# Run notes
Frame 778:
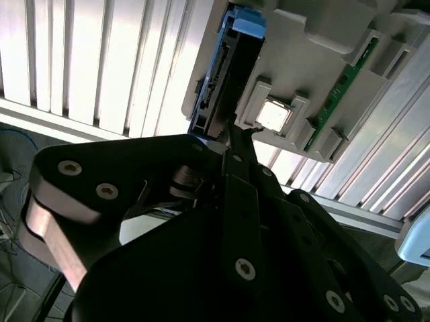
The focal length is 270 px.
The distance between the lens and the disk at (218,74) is 15 cm.
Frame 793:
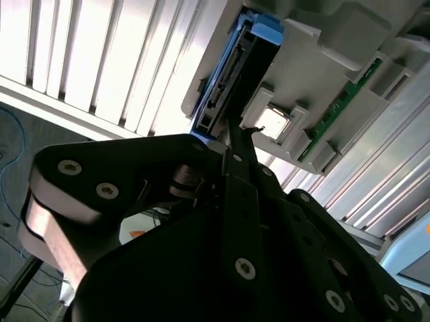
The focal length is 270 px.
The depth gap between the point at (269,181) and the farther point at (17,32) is 17 cm.
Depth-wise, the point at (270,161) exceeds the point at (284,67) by 7 cm.
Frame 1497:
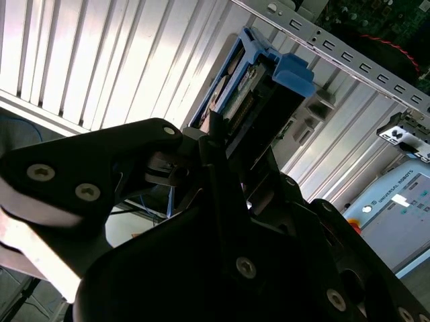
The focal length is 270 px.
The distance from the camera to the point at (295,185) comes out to 12 cm.
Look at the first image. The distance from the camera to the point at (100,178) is 8 cm.
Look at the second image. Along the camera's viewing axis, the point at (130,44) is 29 cm out.
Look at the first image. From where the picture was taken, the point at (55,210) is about 7 cm away.
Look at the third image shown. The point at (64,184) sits 7 cm from the camera.
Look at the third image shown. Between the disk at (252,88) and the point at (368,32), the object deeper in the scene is the point at (368,32).
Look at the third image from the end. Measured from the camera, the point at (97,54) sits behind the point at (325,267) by 22 cm.
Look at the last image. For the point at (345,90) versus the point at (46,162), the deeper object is the point at (345,90).
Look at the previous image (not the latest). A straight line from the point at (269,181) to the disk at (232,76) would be 7 cm long.
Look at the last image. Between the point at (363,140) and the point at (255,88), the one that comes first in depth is the point at (255,88).
